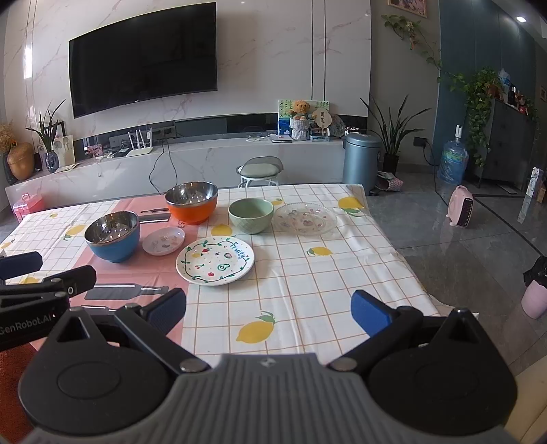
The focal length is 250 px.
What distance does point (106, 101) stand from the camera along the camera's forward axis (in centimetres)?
142.7

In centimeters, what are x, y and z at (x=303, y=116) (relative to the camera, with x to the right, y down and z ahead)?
(23.5, -79.0, 165.6)

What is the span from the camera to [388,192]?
167.3 cm

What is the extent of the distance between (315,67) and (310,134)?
1.707 ft

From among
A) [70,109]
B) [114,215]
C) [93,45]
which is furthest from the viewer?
[70,109]

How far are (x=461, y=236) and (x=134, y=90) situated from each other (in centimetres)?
232.2

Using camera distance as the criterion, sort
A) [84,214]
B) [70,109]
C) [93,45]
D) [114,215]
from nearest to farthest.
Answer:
1. [114,215]
2. [84,214]
3. [93,45]
4. [70,109]

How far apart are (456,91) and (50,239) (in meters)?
2.866

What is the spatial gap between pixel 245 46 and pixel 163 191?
119.3cm

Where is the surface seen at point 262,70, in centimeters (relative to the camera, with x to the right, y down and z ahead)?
(-5.0, -112.4, 155.4)

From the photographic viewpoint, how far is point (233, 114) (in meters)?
1.710

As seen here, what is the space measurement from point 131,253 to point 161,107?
1.570 metres

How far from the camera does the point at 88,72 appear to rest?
1.263 meters

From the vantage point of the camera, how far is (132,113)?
62.70 inches

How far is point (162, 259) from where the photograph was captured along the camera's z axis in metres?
0.467

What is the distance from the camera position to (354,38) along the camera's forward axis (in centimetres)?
143.4

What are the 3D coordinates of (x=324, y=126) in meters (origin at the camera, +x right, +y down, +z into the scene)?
(0.395, -0.744, 1.712)

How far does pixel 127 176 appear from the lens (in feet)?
5.306

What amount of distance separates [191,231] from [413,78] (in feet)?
7.018

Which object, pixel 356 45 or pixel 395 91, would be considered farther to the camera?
pixel 395 91

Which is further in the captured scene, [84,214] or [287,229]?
[84,214]

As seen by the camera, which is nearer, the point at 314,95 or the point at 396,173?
the point at 314,95

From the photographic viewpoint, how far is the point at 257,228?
52.1 centimetres
